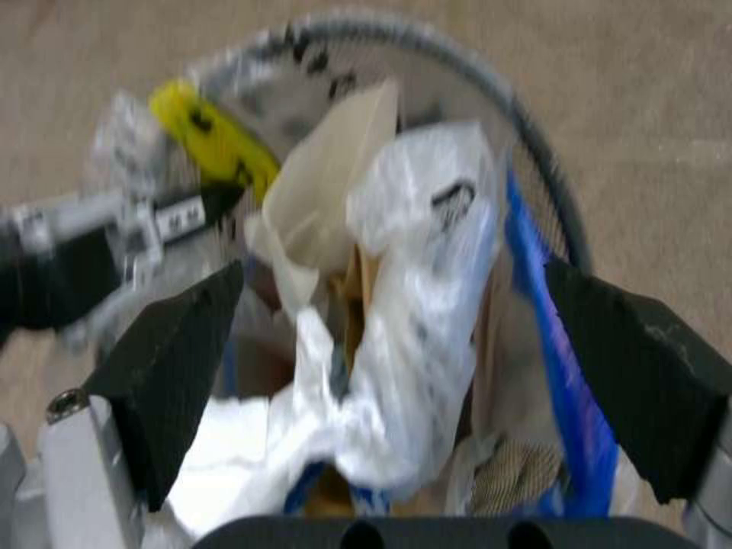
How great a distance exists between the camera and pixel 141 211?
0.203 m

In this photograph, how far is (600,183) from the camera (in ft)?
2.007

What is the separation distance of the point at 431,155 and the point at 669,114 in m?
0.686

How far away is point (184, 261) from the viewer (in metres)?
0.235

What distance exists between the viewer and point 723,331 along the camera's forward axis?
50.2cm

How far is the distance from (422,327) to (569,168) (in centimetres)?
55.7

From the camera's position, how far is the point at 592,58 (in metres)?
0.718

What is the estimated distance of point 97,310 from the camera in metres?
0.175

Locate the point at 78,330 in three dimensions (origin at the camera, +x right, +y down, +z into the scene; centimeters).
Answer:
(-13.2, 2.0, 16.8)

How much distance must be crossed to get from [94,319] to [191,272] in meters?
0.070

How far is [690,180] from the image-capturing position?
59.4 cm

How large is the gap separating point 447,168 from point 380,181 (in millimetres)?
38

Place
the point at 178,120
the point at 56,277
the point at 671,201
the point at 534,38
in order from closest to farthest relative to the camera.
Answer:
the point at 56,277 → the point at 178,120 → the point at 671,201 → the point at 534,38

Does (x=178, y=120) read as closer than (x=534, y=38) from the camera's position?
Yes

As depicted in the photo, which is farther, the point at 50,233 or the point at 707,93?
the point at 707,93

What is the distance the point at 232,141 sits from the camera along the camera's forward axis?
240 millimetres

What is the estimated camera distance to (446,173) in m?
0.197

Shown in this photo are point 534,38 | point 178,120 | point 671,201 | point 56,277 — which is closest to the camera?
point 56,277

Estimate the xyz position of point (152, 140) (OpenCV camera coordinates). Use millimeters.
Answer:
(-123, -57, 212)

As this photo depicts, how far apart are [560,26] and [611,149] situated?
0.837 feet

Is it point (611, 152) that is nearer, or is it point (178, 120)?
point (178, 120)

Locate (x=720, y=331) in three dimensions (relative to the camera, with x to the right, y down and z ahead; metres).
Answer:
(0.482, 0.059, 0.503)

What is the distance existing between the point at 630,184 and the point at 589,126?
0.109 m
